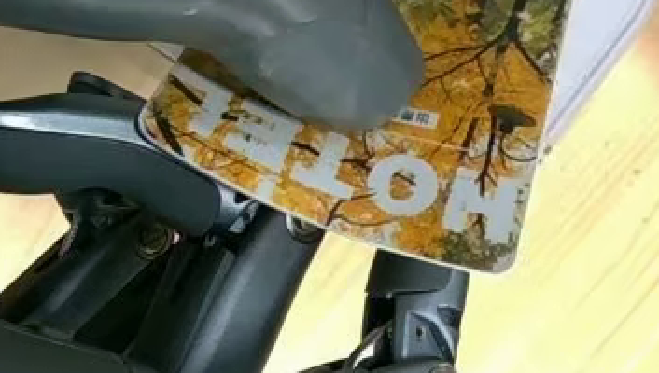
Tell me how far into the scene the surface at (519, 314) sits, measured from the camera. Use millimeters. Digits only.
261
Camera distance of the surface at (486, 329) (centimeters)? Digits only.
25.8
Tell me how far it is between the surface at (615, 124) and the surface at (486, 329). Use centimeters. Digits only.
7.8
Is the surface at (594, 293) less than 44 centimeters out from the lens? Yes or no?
Yes
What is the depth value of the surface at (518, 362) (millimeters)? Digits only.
266
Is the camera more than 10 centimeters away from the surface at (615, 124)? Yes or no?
Yes
